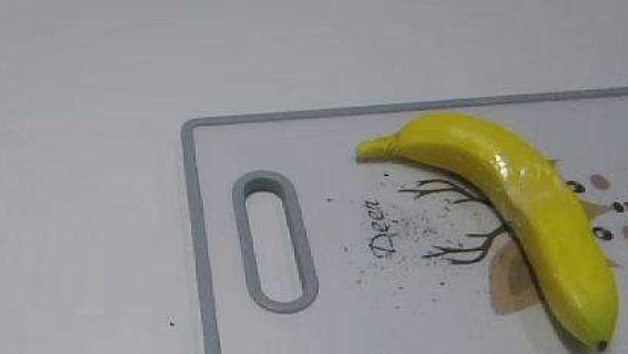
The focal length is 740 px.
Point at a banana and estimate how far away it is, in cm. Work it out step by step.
Pixel: (467, 146)
Endpoints: (409, 122), (616, 293)
Apparent size = sqrt((616 - 409)**2 + (293 - 122)**2) = 268 px
True size ~ 16.0 cm
Depth = focal length * true size / apparent size = 740 * 16.0 / 268 = 44.2 cm
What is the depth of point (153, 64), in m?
0.562
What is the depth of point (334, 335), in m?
0.403
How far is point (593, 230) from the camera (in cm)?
44.6
